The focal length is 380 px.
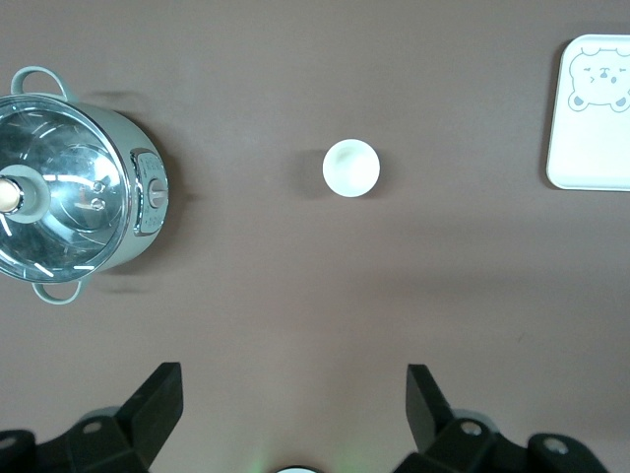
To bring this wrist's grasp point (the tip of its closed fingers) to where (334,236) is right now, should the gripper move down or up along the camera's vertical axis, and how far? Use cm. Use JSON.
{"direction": "up", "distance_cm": 6.8}

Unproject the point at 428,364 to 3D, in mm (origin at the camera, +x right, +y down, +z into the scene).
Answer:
(190, 211, 652)

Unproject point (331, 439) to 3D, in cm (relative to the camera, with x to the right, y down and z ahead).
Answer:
(2.4, 35.8, 68.3)

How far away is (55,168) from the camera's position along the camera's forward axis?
1.775ft

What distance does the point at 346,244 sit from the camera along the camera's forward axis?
0.622 m

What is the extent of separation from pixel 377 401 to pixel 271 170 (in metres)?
0.436

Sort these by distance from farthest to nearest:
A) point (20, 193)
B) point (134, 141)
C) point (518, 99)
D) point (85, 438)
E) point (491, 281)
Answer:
point (491, 281) → point (518, 99) → point (134, 141) → point (20, 193) → point (85, 438)

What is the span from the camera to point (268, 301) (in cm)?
64.2

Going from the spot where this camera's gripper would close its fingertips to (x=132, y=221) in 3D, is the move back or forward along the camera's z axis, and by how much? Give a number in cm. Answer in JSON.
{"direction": "forward", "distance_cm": 33.8}

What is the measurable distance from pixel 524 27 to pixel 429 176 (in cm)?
25.3

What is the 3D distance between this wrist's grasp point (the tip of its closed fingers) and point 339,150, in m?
0.405

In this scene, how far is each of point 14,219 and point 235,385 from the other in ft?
1.373

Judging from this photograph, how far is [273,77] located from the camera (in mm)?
581

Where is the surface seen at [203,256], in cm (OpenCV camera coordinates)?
(-19.1, 2.6, 63.3)

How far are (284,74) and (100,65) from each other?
0.941 ft

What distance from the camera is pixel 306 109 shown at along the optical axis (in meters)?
0.588

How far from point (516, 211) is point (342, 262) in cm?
28.9

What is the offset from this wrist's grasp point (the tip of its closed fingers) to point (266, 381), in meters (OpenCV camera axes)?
(-0.081, 0.185, 0.504)

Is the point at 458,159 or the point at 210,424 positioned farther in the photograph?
the point at 210,424

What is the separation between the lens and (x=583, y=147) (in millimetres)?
576

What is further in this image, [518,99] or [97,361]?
[97,361]

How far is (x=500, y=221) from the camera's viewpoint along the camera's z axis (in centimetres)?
60.6

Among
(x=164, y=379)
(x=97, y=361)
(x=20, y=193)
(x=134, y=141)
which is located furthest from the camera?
(x=97, y=361)

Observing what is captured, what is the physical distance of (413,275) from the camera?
62.6cm

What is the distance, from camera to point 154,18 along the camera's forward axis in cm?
57.2

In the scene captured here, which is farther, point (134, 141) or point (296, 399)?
point (296, 399)

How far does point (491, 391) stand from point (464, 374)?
59 millimetres
